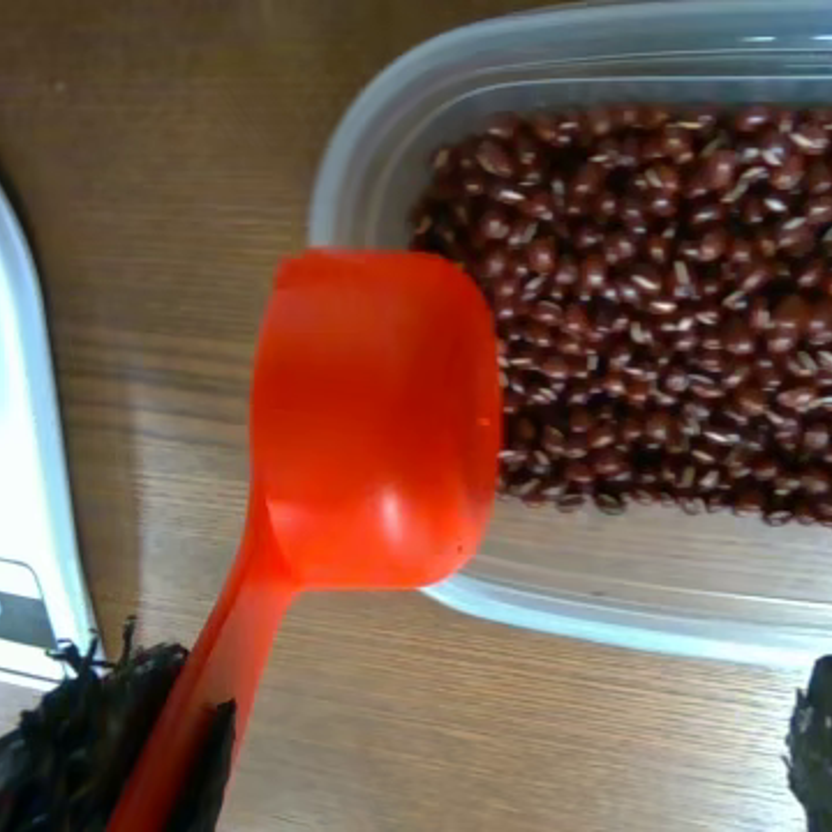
(1) How far is the bowl at pixel 655,578 displaced sideways from the gripper fingers?
a: left 4.4 cm
b: right 4.4 cm
Solution: b
(2) Depth reading at the bowl at pixel 655,578?
a: 22.8 cm
b: 46.1 cm
c: 188.7 cm
d: 93.3 cm
Solution: a
